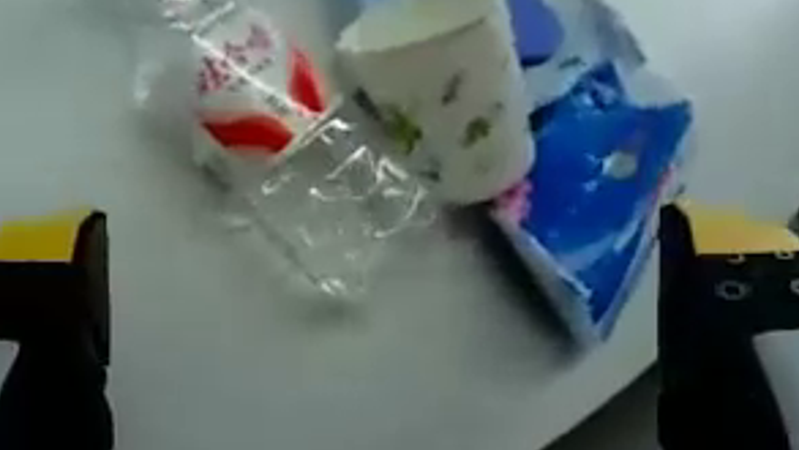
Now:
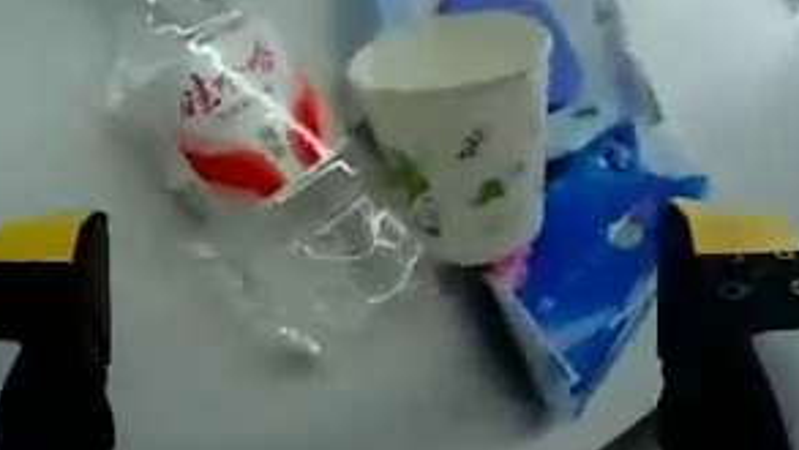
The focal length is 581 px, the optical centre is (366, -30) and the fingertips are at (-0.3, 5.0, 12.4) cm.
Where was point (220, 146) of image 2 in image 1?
[235, 114]
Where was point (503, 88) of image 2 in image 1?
[469, 33]
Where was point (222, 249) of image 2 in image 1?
[254, 216]
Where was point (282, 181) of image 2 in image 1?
[289, 137]
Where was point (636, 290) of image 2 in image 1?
[637, 213]
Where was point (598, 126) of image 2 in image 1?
[580, 71]
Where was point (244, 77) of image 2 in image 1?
[243, 55]
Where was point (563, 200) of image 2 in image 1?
[555, 141]
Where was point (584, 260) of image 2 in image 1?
[583, 192]
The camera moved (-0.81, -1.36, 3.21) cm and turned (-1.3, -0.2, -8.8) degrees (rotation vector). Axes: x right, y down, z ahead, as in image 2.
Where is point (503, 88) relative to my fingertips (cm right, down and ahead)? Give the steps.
Match in image 1: (469, 33)
Lens distortion: small
Without the rotation = (469, 33) rotated by (1.3, 0.2, 8.8) degrees = (461, 35)
Disparity in y = 35 - 88 = -53 px
Pixels from centre = 35 - (-30) = 65 px
Depth = (focal length · move down - pixels from centre · move ahead) / disparity = (581 · (-1.36) - 65 · 3.21) / (-53) = (-790.16 - 208.65) / (-53) = -998.81 / (-53) = 18.8 cm
Right of the camera ≈ 4.6 cm
Down from the camera ≈ 4.0 cm
From the fingertips = (right, down, depth) - fingertips = (4.6, 4.0, 18.8) - (-0.3, 5.0, 12.4) = (4.9, -1.0, 6.4) cm
Would the fingertips close on that exact spot? no
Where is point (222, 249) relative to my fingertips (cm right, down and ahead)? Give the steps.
Match in image 1: (254, 216)
Lens distortion: too large to triangulate
Depth by eye ≈ 18.6 cm
Right of the camera ≈ -5.1 cm
Down from the camera ≈ 10.0 cm
From the fingertips = (right, down, depth) - fingertips = (-5.1, 10.0, 18.6) - (-0.3, 5.0, 12.4) = (-4.8, 5.0, 6.2) cm
Would the fingertips close on that exact spot? no
